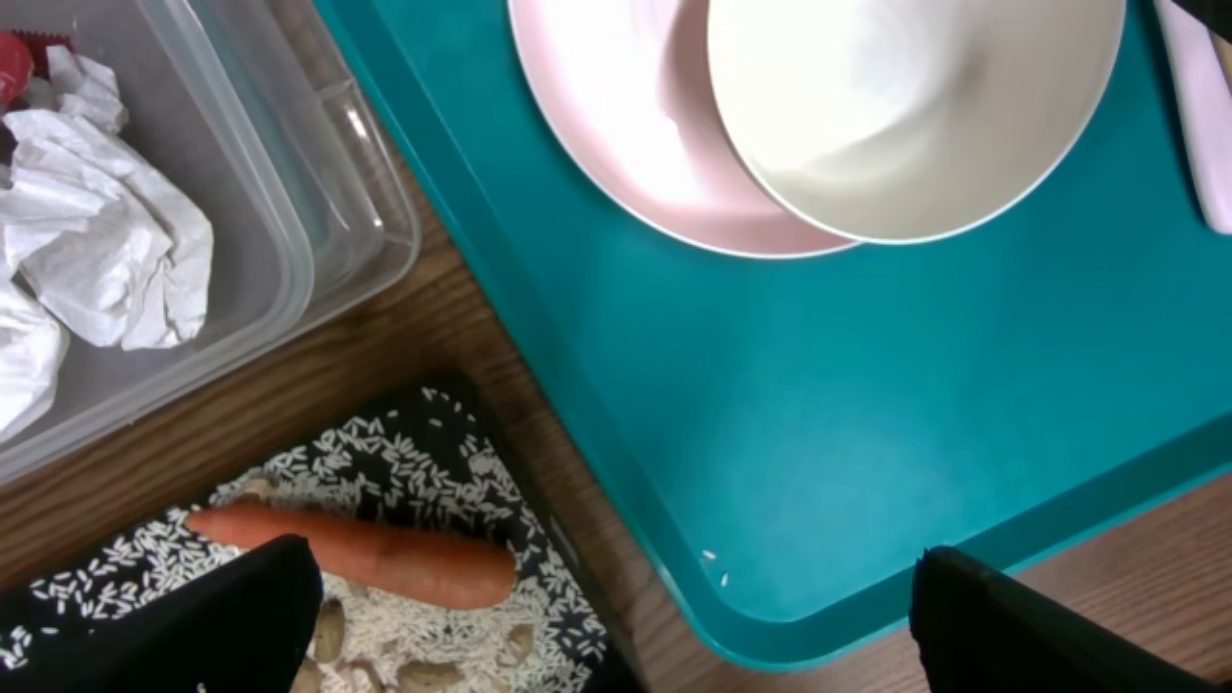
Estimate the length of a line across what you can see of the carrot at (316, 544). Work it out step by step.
Real size ≈ 13.0 cm
Opposite edges: (187, 519), (512, 584)
Size in the image = √((512 − 187)² + (584 − 519)²) = 331 px
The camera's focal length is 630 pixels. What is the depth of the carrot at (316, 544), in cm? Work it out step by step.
Distance from the camera = focal length × real size / size in the image = 630 × 13.0 / 331 = 24.7 cm
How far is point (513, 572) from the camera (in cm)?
25.5
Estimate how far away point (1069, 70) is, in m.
0.197
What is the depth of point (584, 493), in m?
0.274
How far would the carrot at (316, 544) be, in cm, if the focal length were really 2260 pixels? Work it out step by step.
Distance from the camera = focal length × real size / size in the image = 2260 × 13.0 / 331 = 88.8 cm
